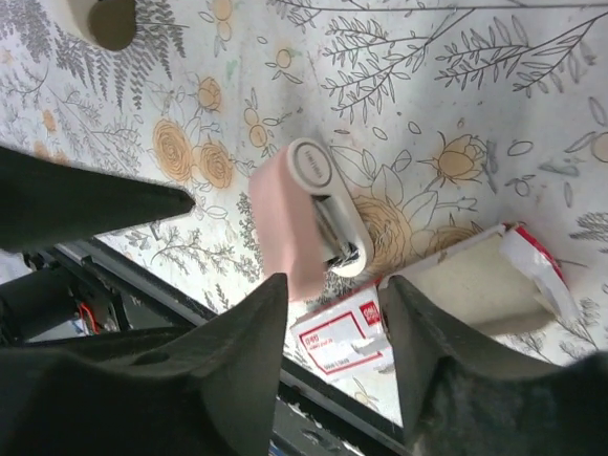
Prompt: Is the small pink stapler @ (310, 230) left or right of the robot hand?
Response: Left

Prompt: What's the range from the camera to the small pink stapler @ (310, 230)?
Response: 0.167m

